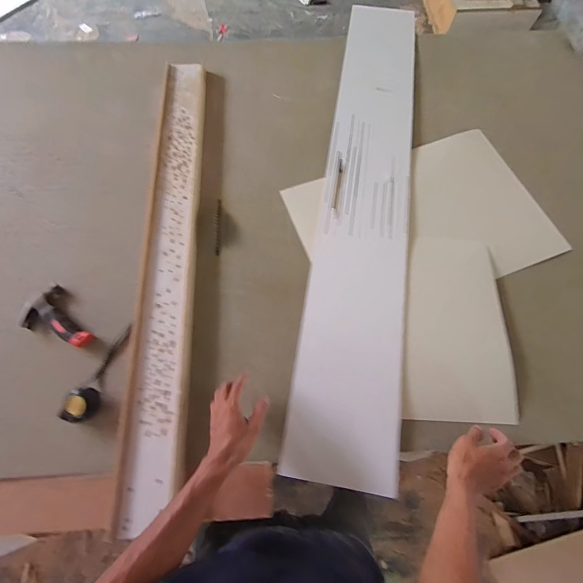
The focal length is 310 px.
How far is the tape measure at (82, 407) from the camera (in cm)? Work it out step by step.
Opposite edges: (62, 404), (101, 404)
Physical size ≈ 7.6 cm
Size in pixels = 101 - 62 = 39 px
Distance from the camera = focal length × physical size / size in pixels = 310 × 7.6 / 39 = 60.4 cm
